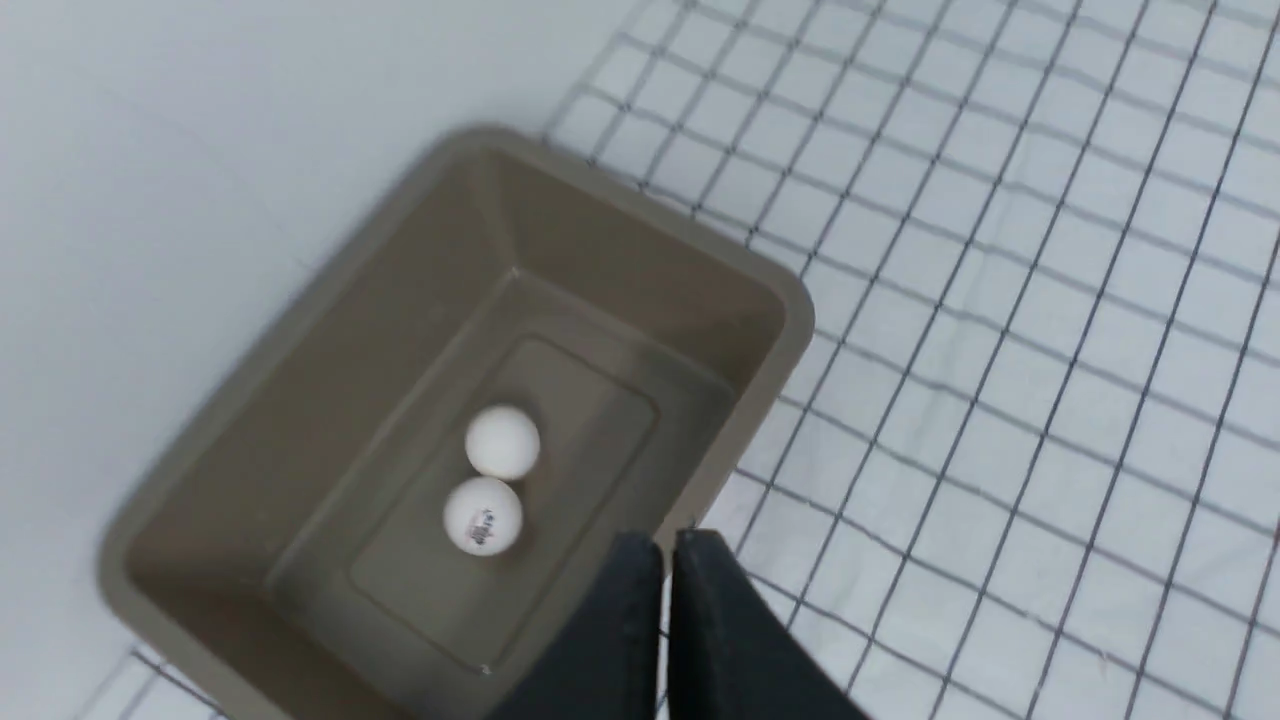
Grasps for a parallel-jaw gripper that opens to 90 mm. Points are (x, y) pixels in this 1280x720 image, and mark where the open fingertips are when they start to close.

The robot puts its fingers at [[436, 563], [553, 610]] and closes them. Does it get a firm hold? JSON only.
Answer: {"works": false, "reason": "slips"}

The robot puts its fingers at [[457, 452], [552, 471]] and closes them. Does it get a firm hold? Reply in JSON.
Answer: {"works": true}

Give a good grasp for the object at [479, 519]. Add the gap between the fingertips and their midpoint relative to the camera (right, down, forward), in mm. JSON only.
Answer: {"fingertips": [[447, 481], [546, 496]], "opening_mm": 55, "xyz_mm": [-78, 63, 483]}

